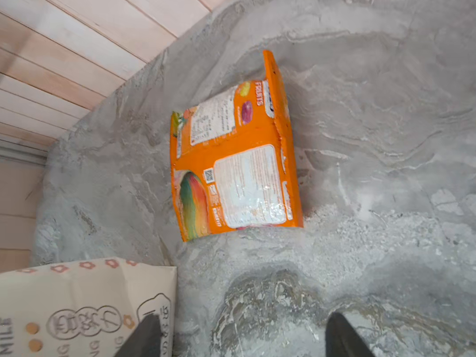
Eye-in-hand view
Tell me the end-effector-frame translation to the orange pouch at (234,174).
Left 0.4 inches; down 1.2 inches; forward 6.2 inches.

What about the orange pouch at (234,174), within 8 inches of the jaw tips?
Yes.

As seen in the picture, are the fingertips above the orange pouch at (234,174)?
No.

